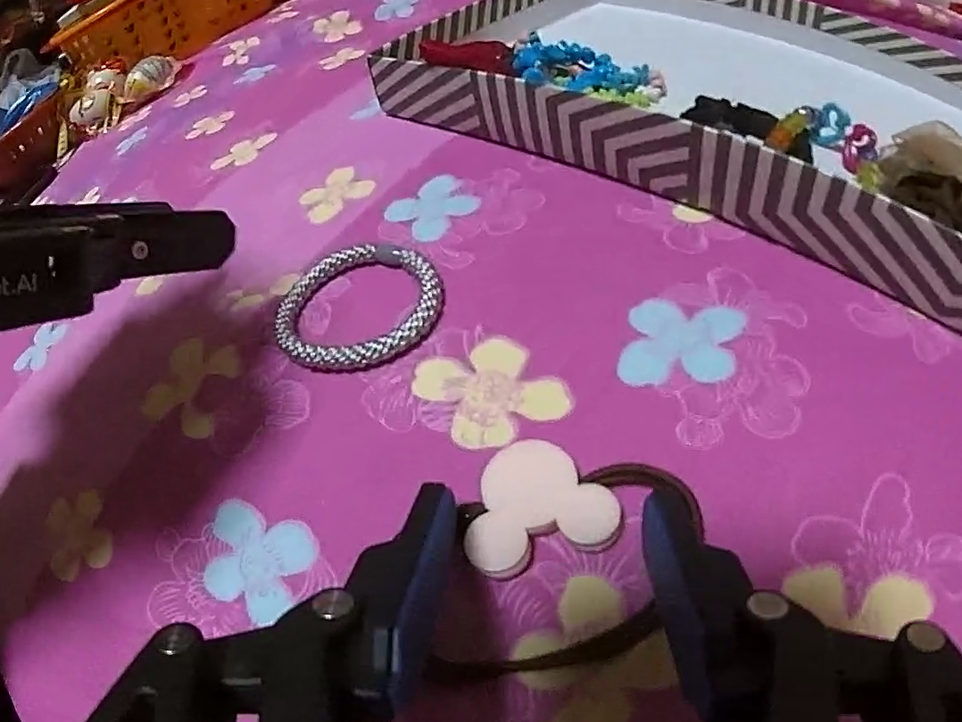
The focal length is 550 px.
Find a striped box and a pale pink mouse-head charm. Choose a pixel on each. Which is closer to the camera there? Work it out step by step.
Striped box: pixel (823, 218), depth ≈ 15.9 cm
Pale pink mouse-head charm: pixel (530, 488), depth ≈ 12.8 cm
Compare the depths: 12.8 < 15.9
Closer to the camera: pale pink mouse-head charm
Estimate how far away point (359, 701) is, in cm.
6.3
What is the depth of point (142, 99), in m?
0.387
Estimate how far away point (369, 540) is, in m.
0.129
